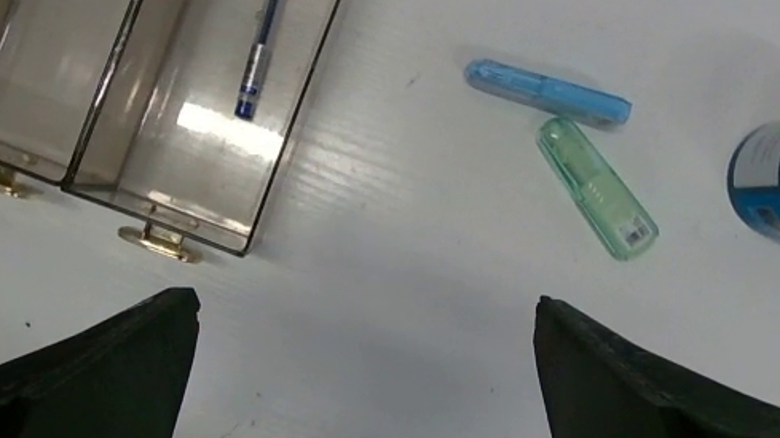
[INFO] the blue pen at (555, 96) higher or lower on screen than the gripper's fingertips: higher
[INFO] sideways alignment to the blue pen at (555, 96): right: 0.09 m
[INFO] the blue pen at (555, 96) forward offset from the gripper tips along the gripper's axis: 0.17 m
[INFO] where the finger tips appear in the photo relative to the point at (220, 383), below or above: above
